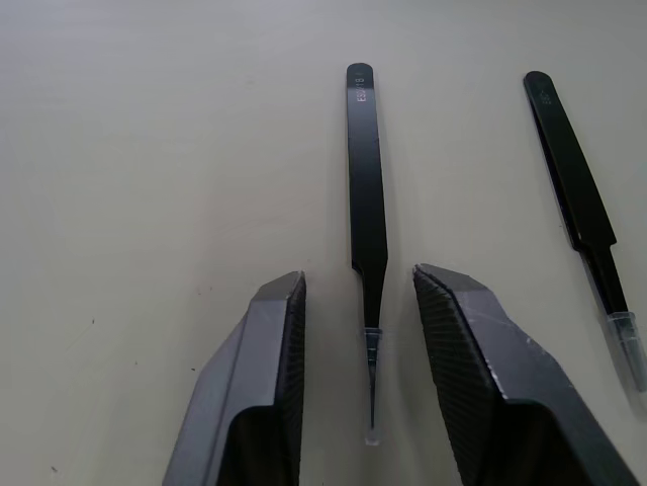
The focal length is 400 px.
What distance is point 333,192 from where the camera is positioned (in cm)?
12.2

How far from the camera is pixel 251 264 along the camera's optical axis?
111mm

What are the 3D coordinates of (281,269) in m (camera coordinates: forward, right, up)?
(0.110, -0.012, -0.008)

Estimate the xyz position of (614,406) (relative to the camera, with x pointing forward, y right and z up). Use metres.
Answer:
(0.095, 0.070, -0.040)

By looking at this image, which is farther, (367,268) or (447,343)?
(367,268)

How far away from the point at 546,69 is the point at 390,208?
0.091 metres

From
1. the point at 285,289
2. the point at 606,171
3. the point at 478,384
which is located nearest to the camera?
the point at 478,384

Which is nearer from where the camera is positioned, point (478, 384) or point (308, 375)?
point (478, 384)

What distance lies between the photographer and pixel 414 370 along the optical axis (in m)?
0.097

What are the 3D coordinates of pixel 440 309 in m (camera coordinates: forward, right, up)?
(0.080, 0.023, -0.013)

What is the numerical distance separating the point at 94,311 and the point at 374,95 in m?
0.109

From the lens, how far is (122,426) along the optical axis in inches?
3.61

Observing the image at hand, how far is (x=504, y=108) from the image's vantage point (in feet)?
0.463

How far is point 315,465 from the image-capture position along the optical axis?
0.087 meters

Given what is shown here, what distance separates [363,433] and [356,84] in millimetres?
111

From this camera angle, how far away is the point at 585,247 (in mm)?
112

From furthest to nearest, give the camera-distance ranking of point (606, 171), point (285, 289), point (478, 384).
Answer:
point (606, 171)
point (285, 289)
point (478, 384)

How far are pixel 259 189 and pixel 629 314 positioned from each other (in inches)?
4.25

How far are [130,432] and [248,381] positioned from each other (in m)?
0.048

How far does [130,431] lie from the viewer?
91mm

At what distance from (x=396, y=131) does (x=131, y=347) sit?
0.103 meters

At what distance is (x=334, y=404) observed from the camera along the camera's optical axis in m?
0.093
